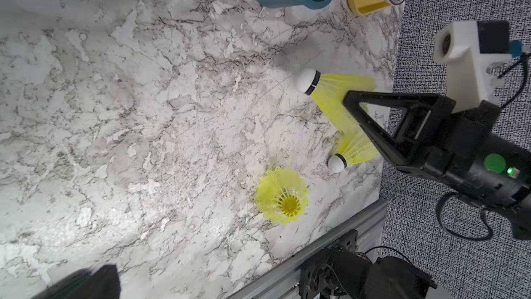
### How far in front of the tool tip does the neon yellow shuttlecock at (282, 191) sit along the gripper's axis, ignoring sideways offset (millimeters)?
195mm

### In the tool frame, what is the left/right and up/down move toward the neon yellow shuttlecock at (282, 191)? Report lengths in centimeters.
right: 5.7cm and down: 12.2cm

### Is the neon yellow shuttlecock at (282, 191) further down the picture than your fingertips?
no

